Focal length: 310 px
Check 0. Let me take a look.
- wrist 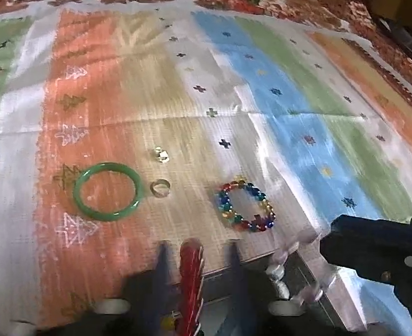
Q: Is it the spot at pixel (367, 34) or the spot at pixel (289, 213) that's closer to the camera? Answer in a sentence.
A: The nearer one is the spot at pixel (289, 213).
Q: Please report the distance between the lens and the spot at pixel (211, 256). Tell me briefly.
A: Around 11.1 inches.
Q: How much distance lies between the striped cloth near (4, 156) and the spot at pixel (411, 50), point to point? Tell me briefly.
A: 51.3 inches
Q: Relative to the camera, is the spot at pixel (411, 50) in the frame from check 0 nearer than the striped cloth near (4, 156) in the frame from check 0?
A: no
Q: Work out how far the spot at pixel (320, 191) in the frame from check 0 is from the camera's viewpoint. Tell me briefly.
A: Around 14.8 inches.
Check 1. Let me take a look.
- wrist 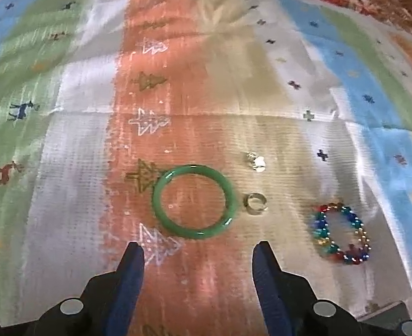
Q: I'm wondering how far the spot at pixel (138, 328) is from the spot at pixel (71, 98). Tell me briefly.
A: ~9.8 inches
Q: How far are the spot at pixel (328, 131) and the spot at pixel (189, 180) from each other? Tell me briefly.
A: Straight line: 7.5 inches.
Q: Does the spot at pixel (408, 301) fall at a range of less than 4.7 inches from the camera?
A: no
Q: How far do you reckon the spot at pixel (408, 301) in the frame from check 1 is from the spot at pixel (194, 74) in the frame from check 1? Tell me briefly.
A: Around 14.1 inches.
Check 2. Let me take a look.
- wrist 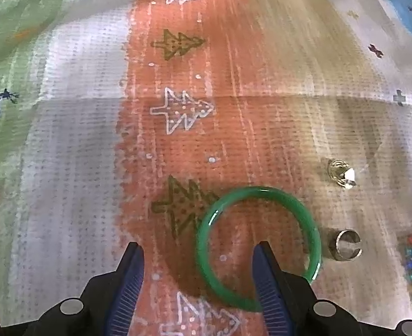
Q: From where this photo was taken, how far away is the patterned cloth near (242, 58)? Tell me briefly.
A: Estimated at 9.0 inches.
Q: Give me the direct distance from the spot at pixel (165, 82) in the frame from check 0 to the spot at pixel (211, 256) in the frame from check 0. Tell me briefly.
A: approx 11.2 inches
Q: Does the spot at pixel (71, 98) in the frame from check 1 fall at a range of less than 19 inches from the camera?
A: yes
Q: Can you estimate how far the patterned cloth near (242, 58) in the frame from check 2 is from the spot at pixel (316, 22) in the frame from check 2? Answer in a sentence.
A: It comes to 4.1 inches.
